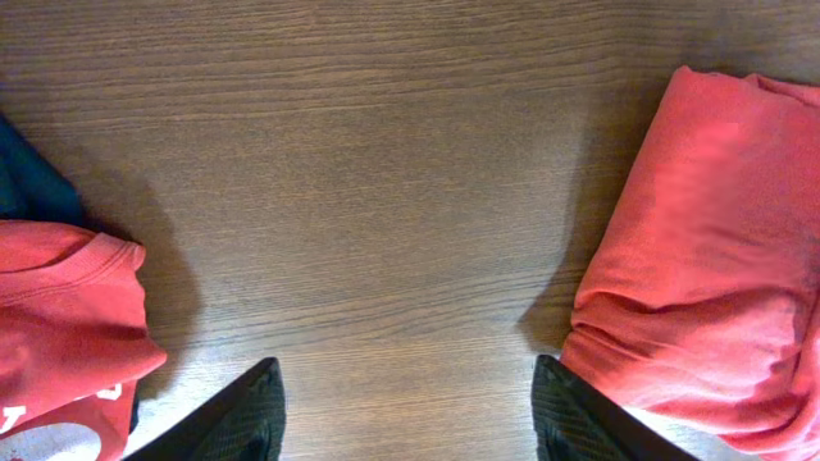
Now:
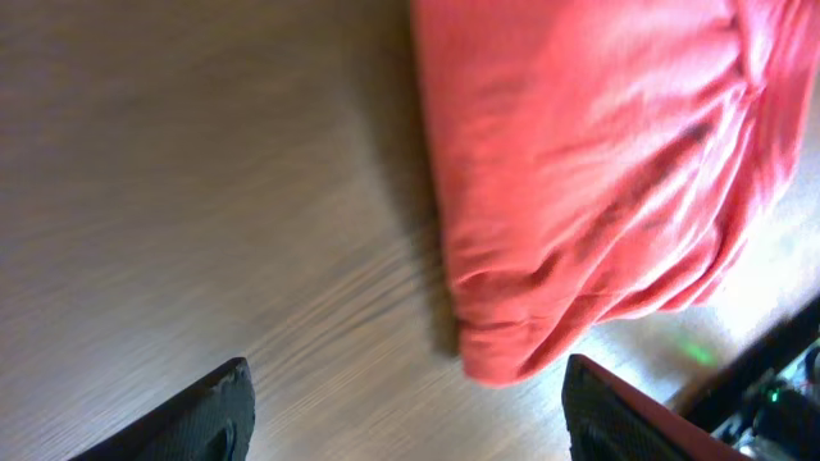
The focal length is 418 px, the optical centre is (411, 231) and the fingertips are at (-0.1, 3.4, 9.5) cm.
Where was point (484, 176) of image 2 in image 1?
[658, 216]
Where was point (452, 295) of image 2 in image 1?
[579, 303]
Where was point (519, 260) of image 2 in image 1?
[645, 297]
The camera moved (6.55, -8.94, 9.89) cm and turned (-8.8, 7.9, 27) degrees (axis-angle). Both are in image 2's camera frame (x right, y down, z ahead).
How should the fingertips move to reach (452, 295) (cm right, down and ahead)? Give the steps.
Match in image 1: (579, 303)
Lens distortion: small
Corrected for the turn = (579, 303) rotated by (8.8, -7.9, -27) degrees = (516, 172)
Disparity in y = 172 - 295 = -123 px
Pixels from centre = 172 - 231 = -59 px
Depth = (focal length * move down - pixels from centre * move ahead) / disparity = (418 * (-8.94) - (-59) * 9.89) / (-123) = (-3736.92 - (-583.51)) / (-123) = -3153.41 / (-123) = 25.6 cm
Right of the camera = (x - centre x) * depth / focal length = (452 - 411) * 25.6 / 418 = 2.5 cm
Down from the camera = (y - centre y) * depth / focal length = (295 - 231) * 25.6 / 418 = 3.9 cm
From the fingertips = (right, down, depth) - fingertips = (2.5, 3.9, 25.6) - (-0.1, 3.4, 9.5) = (2.6, 0.5, 16.1) cm
Would closing now pinch that exact spot? no
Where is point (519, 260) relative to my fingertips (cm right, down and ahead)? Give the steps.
Match in image 1: (645, 297)
Lens distortion: small
Corrected for the turn = (645, 297) rotated by (8.8, -7.9, -27) degrees = (567, 139)
Disparity in y = 139 - 260 = -121 px
Pixels from centre = 139 - 231 = -92 px
Depth = (focal length * move down - pixels from centre * move ahead) / disparity = (418 * (-8.94) - (-92) * 9.89) / (-121) = (-3736.92 - (-909.88)) / (-121) = -2827.04 / (-121) = 23.4 cm
Right of the camera = (x - centre x) * depth / focal length = (519 - 411) * 23.4 / 418 = 6.0 cm
Down from the camera = (y - centre y) * depth / focal length = (260 - 231) * 23.4 / 418 = 1.6 cm
From the fingertips = (right, down, depth) - fingertips = (6.0, 1.6, 23.4) - (-0.1, 3.4, 9.5) = (6.1, -1.8, 13.9) cm
Would closing now pinch that exact spot? no
